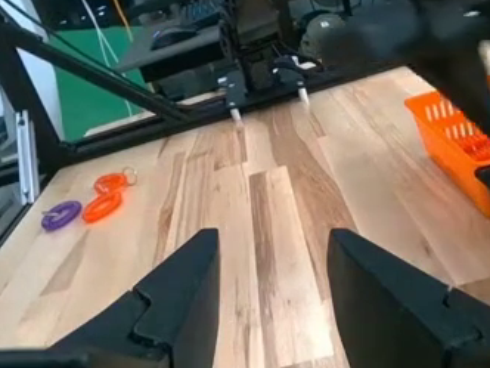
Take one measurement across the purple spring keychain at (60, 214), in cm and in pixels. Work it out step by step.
True span ≈ 5.2 cm
Edges: (41, 225), (80, 205)
Apparent span = √((80 - 41)² + (225 - 205)²) = 44 px
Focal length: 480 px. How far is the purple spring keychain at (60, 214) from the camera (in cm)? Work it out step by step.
Distance from the camera = focal length × true span / apparent span = 480 × 5.2 / 44 = 56.7 cm
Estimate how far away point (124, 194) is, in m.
0.605
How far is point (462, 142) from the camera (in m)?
0.449
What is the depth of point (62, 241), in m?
0.538
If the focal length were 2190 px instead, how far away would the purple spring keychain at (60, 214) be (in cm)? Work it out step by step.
Distance from the camera = focal length × true span / apparent span = 2190 × 5.2 / 44 = 258.8 cm
